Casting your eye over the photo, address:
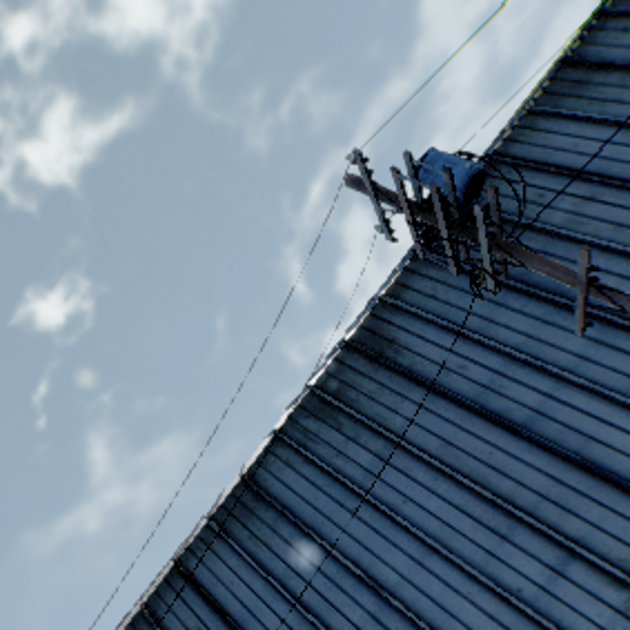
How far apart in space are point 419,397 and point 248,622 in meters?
6.54

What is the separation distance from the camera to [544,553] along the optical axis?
13902mm

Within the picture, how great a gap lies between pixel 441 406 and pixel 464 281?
3.27 meters

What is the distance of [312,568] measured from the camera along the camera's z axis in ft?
51.5

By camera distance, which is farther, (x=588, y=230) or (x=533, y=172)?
(x=533, y=172)

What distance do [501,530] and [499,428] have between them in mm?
2250

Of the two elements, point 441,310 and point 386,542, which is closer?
point 386,542

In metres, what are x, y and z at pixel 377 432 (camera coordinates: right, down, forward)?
(1.39, 2.80, 16.97)

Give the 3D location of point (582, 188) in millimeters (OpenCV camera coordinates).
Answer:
(5749, -2610, 18246)

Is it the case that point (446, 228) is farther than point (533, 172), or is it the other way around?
point (533, 172)

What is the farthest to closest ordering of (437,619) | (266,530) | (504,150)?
(504,150) → (266,530) → (437,619)

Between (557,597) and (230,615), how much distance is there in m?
7.08

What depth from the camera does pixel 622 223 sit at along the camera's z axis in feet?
56.6

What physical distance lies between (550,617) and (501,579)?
42.8 inches

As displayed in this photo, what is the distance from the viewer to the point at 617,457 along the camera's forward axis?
47.3ft

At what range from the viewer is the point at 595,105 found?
19397 mm

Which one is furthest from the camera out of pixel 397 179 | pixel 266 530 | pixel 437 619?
pixel 266 530

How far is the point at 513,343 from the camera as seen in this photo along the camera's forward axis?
55.0ft

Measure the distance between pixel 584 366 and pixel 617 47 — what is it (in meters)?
8.53

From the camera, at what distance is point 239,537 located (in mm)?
17016

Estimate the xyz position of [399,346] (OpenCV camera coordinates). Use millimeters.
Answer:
(1927, 856, 18082)

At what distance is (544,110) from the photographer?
65.4ft

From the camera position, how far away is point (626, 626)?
12642 mm
